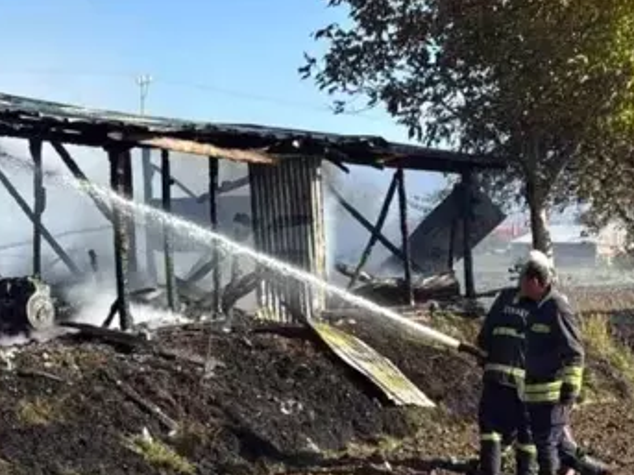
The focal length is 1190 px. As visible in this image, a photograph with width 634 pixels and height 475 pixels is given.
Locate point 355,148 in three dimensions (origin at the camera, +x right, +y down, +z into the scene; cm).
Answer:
(48, -109, 1479)

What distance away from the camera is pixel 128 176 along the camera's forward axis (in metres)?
12.2

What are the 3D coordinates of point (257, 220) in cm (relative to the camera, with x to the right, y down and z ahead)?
(-72, -20, 1439)

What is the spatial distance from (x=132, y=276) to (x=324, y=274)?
235 cm

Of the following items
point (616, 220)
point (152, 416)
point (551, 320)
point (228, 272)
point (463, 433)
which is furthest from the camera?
point (616, 220)

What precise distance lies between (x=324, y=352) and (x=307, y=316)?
260 centimetres

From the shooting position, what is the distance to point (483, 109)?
16.3 metres

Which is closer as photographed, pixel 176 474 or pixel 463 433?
pixel 176 474

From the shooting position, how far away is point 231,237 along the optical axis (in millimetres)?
15509

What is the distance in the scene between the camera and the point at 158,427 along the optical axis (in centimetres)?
887

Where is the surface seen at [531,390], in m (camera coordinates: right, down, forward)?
(1.40, 1.00, 7.72)

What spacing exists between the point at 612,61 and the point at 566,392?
740cm

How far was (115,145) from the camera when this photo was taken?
39.3ft

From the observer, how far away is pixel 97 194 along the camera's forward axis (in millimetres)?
11749

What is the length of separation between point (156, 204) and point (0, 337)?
202 inches

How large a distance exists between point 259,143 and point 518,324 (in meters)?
6.25

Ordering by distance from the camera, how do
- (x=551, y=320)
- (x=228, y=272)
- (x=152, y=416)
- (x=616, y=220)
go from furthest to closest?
(x=616, y=220) > (x=228, y=272) > (x=152, y=416) > (x=551, y=320)

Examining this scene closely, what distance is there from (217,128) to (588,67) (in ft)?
14.9

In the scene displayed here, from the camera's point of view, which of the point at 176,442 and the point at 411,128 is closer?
the point at 176,442

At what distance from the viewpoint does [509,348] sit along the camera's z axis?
8.06 metres

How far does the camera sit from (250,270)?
1460 centimetres

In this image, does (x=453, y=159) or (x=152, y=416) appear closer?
(x=152, y=416)

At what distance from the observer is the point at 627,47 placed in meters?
14.0
